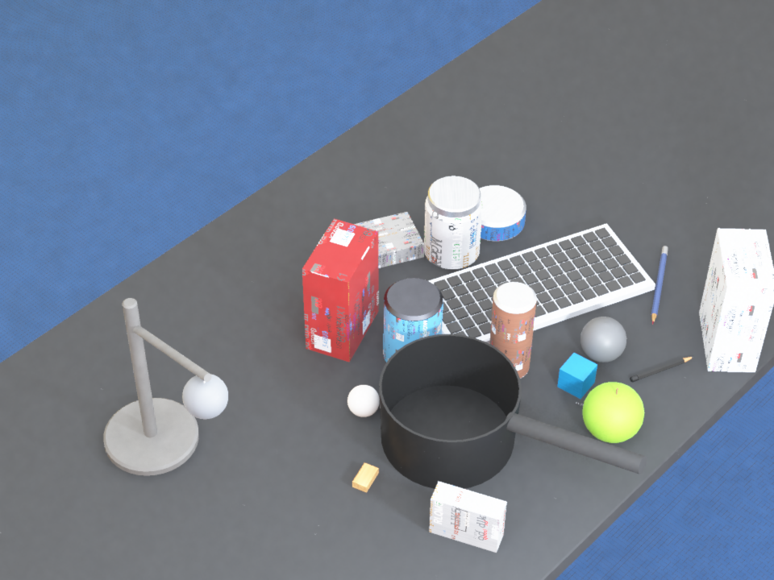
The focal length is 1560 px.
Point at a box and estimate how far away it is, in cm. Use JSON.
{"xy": [737, 300], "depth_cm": 190.4}
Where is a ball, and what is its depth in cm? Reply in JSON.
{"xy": [205, 397], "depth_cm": 166.2}
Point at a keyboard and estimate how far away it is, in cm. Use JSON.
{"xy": [554, 276], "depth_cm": 209.8}
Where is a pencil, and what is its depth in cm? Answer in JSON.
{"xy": [659, 369], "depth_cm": 199.3}
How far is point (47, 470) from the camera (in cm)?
188.2
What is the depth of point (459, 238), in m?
2.076
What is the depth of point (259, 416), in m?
1.943
